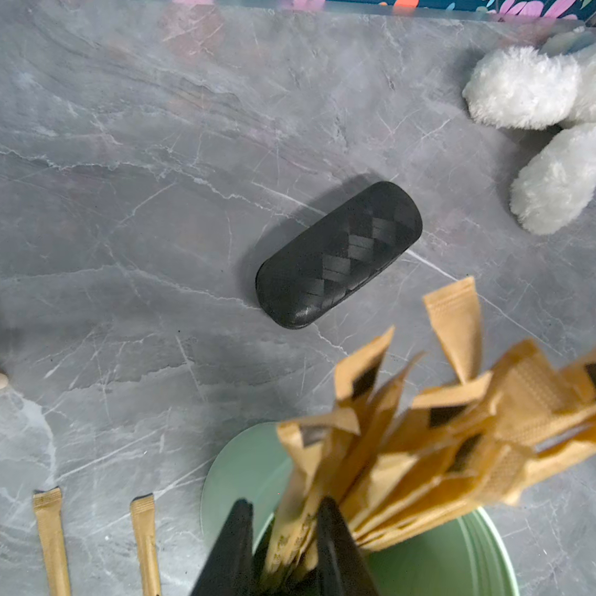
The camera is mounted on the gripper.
[request] Is the black woven case's width under 100 mm? Answer yes or no.
[reply] Yes
[request] How far off is the black woven case from whoever took this picture?
[reply] 271 mm
